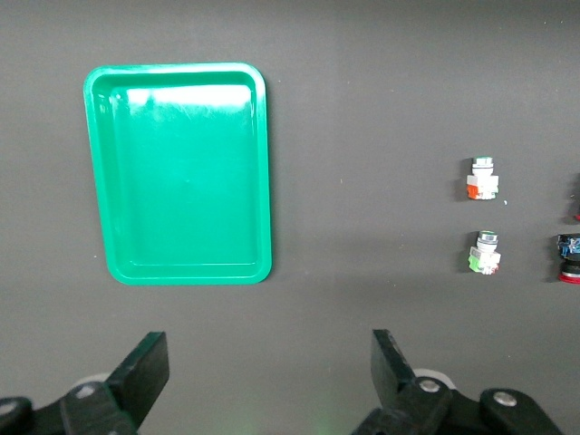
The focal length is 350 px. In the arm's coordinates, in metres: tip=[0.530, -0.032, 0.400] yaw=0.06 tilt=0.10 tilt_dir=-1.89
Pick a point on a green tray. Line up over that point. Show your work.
Green tray: pixel (180, 180)
Spot straight below the gripper: (295, 215)
Gap right in the picture ≈ -0.180 m
Gap up in the picture ≈ 0.059 m
Picture right, in the arm's axes = (cos(yaw), sin(yaw)) = (cos(0.06), sin(0.06)) = (0.998, 0.060)
Picture up, in the arm's axes = (-sin(yaw), cos(yaw)) = (-0.060, 0.998)
Move = gap right × picture right + gap up × picture up = -0.180 × (0.998, 0.060) + 0.059 × (-0.060, 0.998) = (-0.183, 0.048) m
New position = tip + move = (0.530, -0.032) + (-0.183, 0.048) = (0.347, 0.016) m
Length of the move = √((-0.183)² + 0.048²) = 0.189 m
Lined up before moving (within 0.02 m)? 0.189 ≥ 0.02, so no
